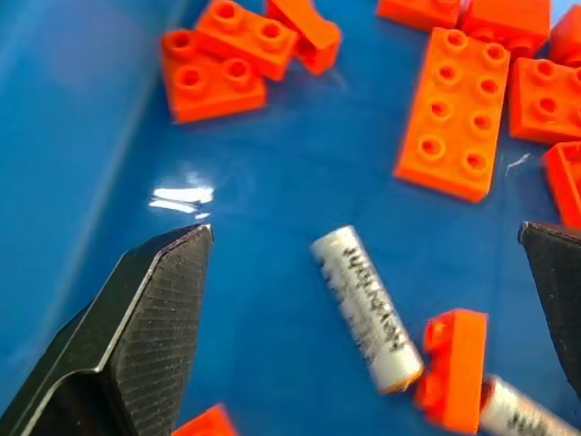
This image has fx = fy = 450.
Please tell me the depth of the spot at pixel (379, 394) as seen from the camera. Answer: Estimated at 127 mm.
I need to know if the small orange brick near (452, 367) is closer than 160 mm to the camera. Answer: yep
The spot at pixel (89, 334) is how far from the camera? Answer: Somewhere near 62 mm.
